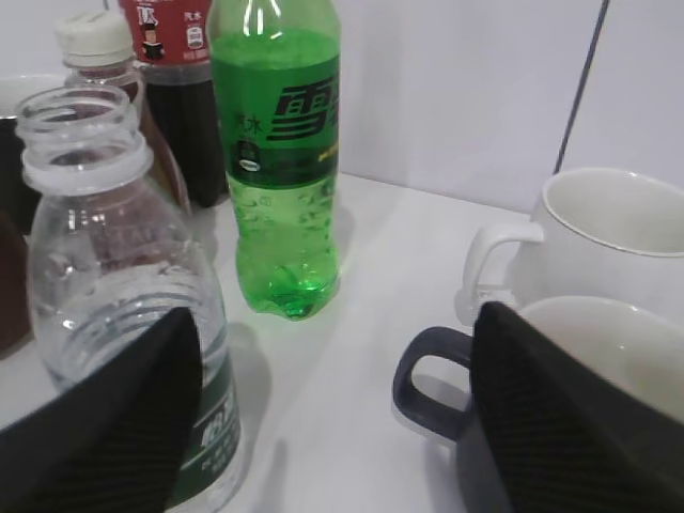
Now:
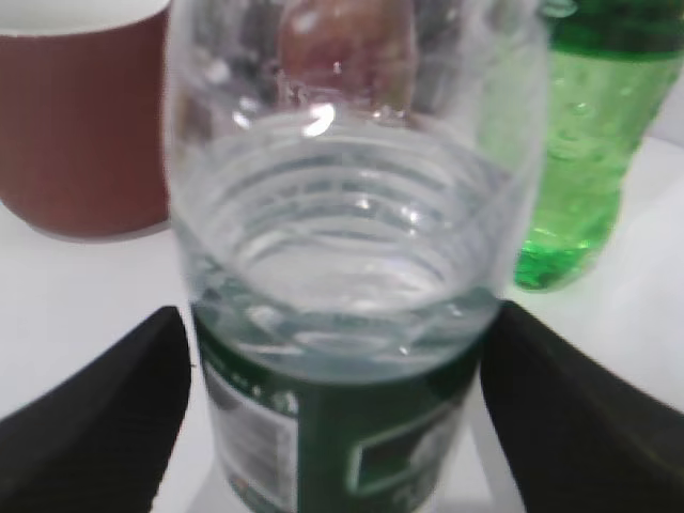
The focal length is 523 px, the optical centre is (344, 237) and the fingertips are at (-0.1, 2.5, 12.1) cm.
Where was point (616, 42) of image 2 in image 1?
[286, 180]
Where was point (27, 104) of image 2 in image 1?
out of view
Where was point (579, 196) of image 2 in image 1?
[307, 258]
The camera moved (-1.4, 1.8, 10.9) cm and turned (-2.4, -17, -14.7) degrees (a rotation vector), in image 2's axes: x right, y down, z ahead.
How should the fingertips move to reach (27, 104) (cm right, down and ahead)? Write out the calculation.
Match in image 1: out of view, so can't triangulate
Depth by eye ≈ 17.2 cm
Right of the camera = (x − centre x) × depth ÷ focal length = (27 − 344) × 17.2 ÷ 523 = -10.4 cm
Down from the camera = (y − centre y) × depth ÷ focal length = (104 − 237) × 17.2 ÷ 523 = -4.4 cm
Offset = (right, down, depth) − fingertips = (-10.4, -4.4, 17.2) − (-0.1, 2.5, 12.1) = (-10.3, -6.9, 5.1) cm
Is that point where the fingertips would close? no
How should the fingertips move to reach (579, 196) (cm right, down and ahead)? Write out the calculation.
Match in image 1: (307, 258)
Lens distortion: small
Without the rotation = (307, 258) rotated by (2.4, 17, 14.7) degrees = (461, 246)
Shift in x = 461 − 579 = -118 px
Pixels from centre = 461 − 344 = 117 px
Depth = (focal length × move right − pixels from centre × move ahead) ÷ shift = (523 × (-1.4) − 117 × 10.9) ÷ (-118) = (-732.2 − 1275.3) ÷ (-118) = -2007.5 ÷ (-118) = 17.0 cm
Right of the camera = (x − centre x) × depth ÷ focal length = (579 − 344) × 17.0 ÷ 523 = 7.6 cm
Down from the camera = (y − centre y) × depth ÷ focal length = (196 − 237) × 17.0 ÷ 523 = -1.3 cm
Offset = (right, down, depth) − fingertips = (7.6, -1.3, 17.0) − (-0.1, 2.5, 12.1) = (7.7, -3.8, 4.9) cm
Is that point where the fingertips would close? no
